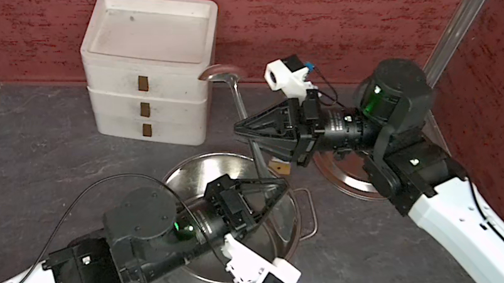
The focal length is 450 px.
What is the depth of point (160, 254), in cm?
44.8
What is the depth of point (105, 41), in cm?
98.6
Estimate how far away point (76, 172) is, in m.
1.058
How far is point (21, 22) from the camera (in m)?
1.118
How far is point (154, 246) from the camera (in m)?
0.419
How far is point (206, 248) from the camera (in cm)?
50.2
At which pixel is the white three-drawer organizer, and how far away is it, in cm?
(145, 58), 93.6 cm
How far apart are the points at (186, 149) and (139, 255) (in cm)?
66.0
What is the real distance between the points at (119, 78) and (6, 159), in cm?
35.6
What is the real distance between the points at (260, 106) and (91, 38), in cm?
47.6
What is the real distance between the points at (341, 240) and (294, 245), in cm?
24.5
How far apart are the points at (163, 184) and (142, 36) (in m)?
0.565
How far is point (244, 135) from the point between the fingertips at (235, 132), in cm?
1.7
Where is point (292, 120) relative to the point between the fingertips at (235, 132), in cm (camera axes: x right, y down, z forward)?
6.9, -1.5, -2.0
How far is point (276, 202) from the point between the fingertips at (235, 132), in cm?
10.7
